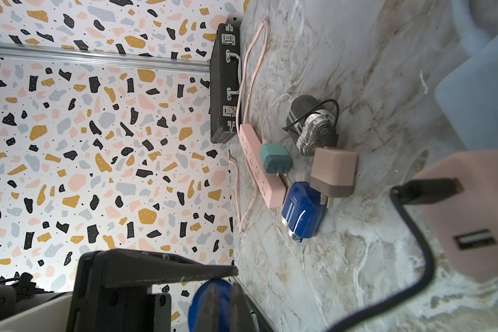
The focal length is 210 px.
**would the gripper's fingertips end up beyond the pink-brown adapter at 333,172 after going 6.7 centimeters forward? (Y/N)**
N

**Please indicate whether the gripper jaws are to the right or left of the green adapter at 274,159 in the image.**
left

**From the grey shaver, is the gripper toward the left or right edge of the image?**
left

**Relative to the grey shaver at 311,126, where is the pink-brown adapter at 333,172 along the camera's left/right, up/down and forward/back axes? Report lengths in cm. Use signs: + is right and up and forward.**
1.1, -4.9, -2.8

